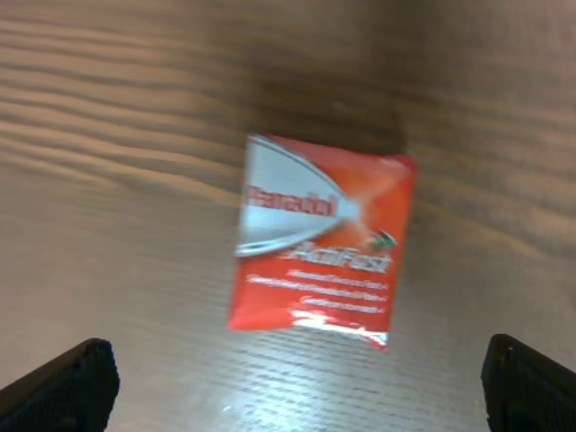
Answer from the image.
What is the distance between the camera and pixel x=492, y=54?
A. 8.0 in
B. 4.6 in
A
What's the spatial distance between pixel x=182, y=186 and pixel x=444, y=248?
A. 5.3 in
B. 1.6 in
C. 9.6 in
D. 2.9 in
A
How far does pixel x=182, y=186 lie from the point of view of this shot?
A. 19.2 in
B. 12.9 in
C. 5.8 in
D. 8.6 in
D
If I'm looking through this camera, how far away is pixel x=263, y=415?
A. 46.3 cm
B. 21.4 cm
B
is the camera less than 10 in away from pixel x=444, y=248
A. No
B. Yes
B
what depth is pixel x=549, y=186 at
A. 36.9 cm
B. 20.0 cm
B
